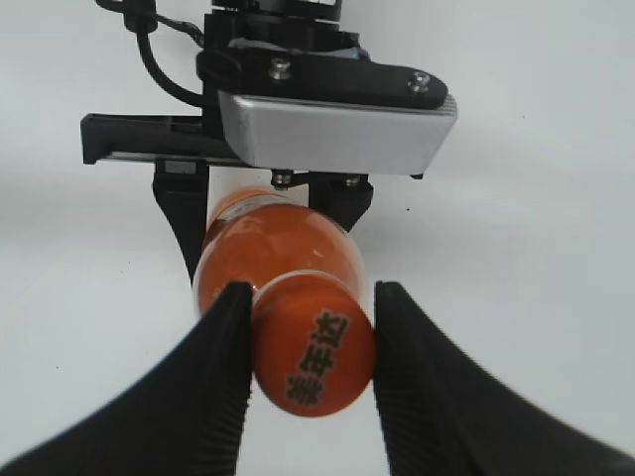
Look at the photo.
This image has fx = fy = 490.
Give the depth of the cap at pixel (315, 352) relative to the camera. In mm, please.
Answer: 113
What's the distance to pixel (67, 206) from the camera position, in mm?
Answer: 312
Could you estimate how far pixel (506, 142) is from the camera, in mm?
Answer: 371
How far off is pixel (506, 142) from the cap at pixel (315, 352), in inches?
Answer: 12.1
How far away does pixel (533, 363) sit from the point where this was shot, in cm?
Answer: 40.3
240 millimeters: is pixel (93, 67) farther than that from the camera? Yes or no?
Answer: Yes
